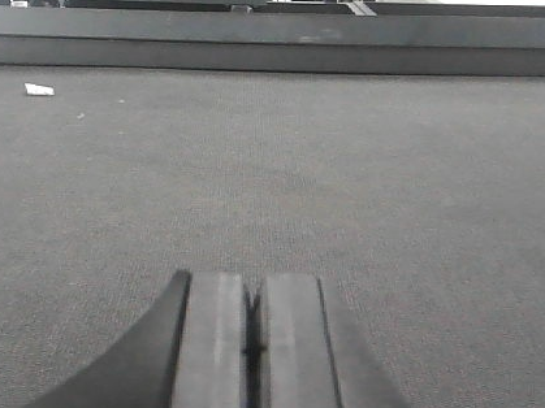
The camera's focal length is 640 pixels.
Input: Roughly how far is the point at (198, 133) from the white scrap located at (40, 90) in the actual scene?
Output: About 9.8 inches
